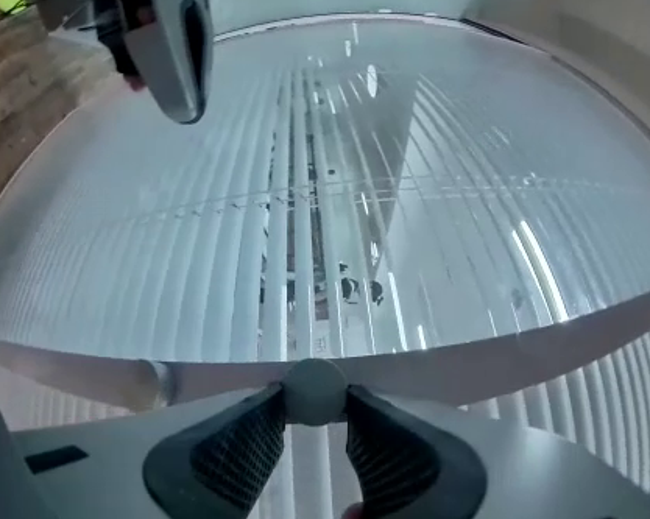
- Which is nearer in depth, the spot at pixel (229, 468) or the spot at pixel (407, 353)?
1: the spot at pixel (407, 353)
2: the spot at pixel (229, 468)
- 2
- Which is nearer in depth, the spot at pixel (379, 427) or the spot at pixel (257, 370)?
1: the spot at pixel (379, 427)
2: the spot at pixel (257, 370)
- 1
- Which is nearer in depth, the spot at pixel (257, 465) or the spot at pixel (343, 413)?
1: the spot at pixel (343, 413)
2: the spot at pixel (257, 465)
- 2
- Distance of the small round white knob at (314, 384) from the lens?
1: 103 mm
2: 64 mm
- 1
- How much distance separates the camera from the spot at pixel (438, 356)?
1: 167 mm
2: 113 mm
- 2
- Report the point-to-point distance between the small round white knob at (314, 384) and the spot at pixel (257, 370).
1: 19 mm
2: 31 mm
- 2
